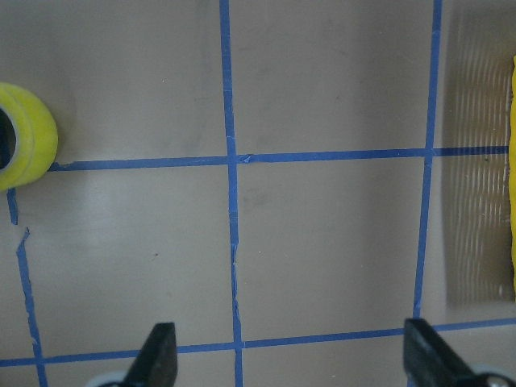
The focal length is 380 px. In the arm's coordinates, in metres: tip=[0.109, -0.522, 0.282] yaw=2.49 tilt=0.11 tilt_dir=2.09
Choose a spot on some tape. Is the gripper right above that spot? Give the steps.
Tape: pixel (29, 116)
Spot straight below the gripper: (245, 206)
Gap right in the picture ~ -0.212 m
Gap up in the picture ~ 0.107 m
Picture right, in the arm's axes = (cos(yaw), sin(yaw)) = (cos(2.49), sin(2.49)) = (-0.795, 0.606)
Picture up, in the arm's axes = (-sin(yaw), cos(yaw)) = (-0.606, -0.795)
Move = gap right * picture right + gap up * picture up = -0.212 * (-0.795, 0.606) + 0.107 * (-0.606, -0.795) = (0.104, -0.214) m
New position = tip + move = (0.109, -0.522) + (0.104, -0.214) = (0.213, -0.736) m
Length of the move = sqrt(0.104**2 + (-0.214)**2) = 0.238 m
Lined up (within 0.02 m)? 0.238 >= 0.02, so no
